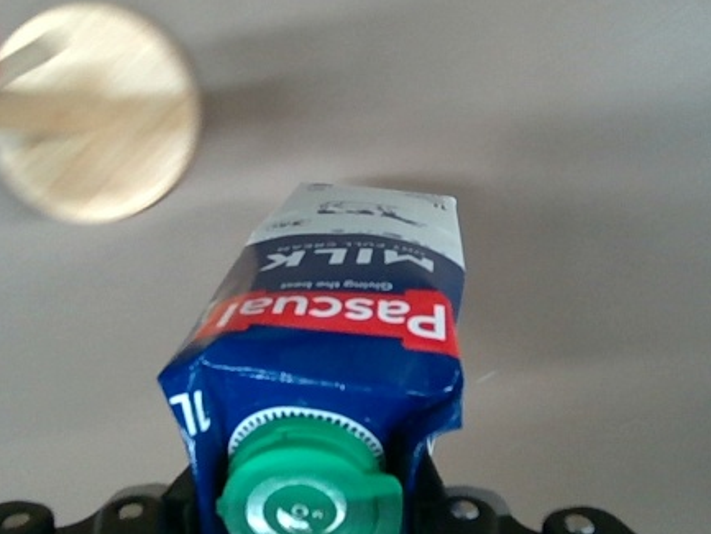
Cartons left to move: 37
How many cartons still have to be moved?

37 cartons

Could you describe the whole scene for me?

A blue, red and white carton with a green cap sits between black gripper parts at the bottom of the view, its printed text appearing upside down. A round, light-coloured wooden object is partly visible in the top left corner. The background is a plain greyish surface with soft shadows.

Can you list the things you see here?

I see a blue Pascual milk carton with a green cap, a round light-wood object, and black gripper parts on a plain surface.

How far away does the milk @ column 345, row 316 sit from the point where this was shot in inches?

Approx. 5.4 inches

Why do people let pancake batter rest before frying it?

Resting lets the flour absorb the liquid and the gluten relax, which makes the pancakes more tender.

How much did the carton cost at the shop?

Can't tell from the photo.

